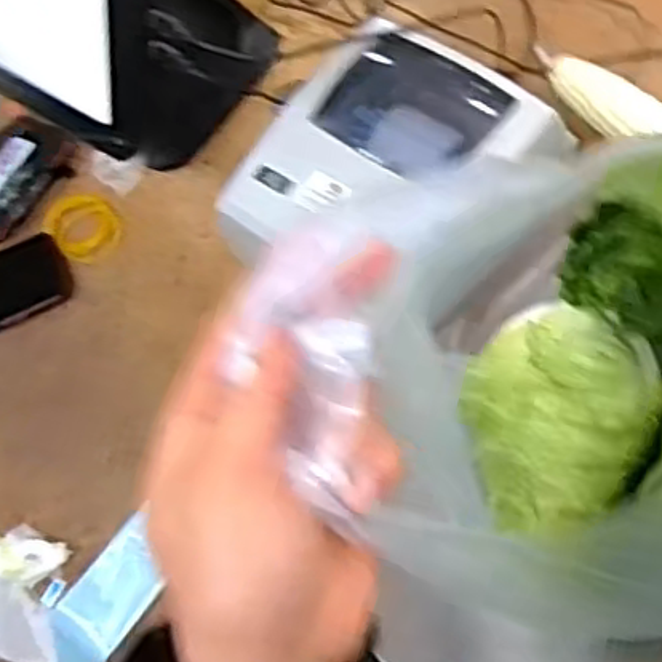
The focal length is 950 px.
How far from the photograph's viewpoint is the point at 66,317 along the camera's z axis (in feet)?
2.88

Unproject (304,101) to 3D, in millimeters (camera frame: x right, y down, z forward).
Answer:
(-16, -178, 748)

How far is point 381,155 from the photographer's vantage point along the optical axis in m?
0.77

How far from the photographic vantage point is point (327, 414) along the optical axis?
0.34m

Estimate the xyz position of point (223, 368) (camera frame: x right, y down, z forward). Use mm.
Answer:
(-34, 13, 337)

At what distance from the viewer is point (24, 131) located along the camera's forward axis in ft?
3.10

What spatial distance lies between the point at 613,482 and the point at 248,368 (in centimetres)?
25.8

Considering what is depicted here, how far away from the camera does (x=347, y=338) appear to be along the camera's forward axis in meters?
0.34

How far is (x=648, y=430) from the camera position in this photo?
19.84 inches

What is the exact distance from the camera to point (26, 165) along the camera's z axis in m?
0.94

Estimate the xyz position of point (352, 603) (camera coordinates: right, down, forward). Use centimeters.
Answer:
(0.9, 9.4, 33.4)

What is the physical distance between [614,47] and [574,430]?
0.52m

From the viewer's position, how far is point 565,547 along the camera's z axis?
20.60 inches

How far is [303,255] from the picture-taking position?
0.36m
